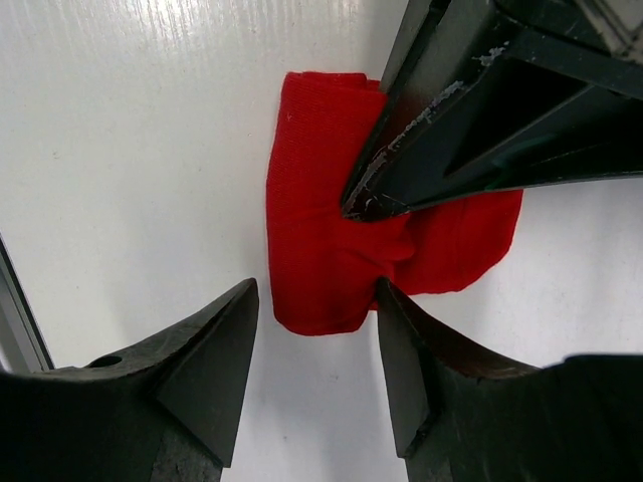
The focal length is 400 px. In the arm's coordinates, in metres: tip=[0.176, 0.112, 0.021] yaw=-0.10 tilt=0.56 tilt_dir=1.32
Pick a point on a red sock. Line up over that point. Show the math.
Red sock: pixel (329, 258)
Spot straight below the gripper: (315, 288)
Error right in the picture ≈ 0.005 m
Error up in the picture ≈ 0.015 m
Picture right, in the arm's axes = (cos(yaw), sin(yaw)) = (cos(-0.10), sin(-0.10)) = (0.995, -0.100)
Picture up, in the arm's axes = (-sin(yaw), cos(yaw)) = (0.100, 0.995)
Move = error right × picture right + error up × picture up = 0.005 × (0.995, -0.100) + 0.015 × (0.100, 0.995) = (0.006, 0.014) m
Target = tip + move = (0.176, 0.112) + (0.006, 0.014) = (0.182, 0.126) m
Distance to move = √(0.006² + 0.014²) = 0.015 m
Lined up to begin with (within 0.02 m)? 0.015 < 0.02, so yes
